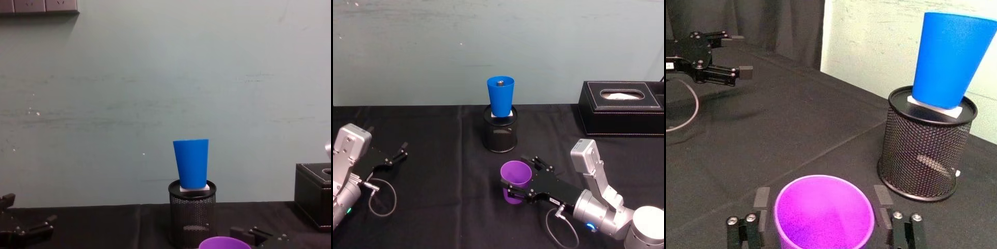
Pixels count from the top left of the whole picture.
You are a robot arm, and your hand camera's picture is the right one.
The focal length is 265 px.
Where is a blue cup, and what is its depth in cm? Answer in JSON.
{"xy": [950, 58], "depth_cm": 22.9}
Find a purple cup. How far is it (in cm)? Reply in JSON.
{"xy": [824, 213], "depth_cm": 17.1}
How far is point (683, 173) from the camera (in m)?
0.311
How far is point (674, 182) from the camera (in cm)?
30.0
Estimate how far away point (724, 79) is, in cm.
35.0
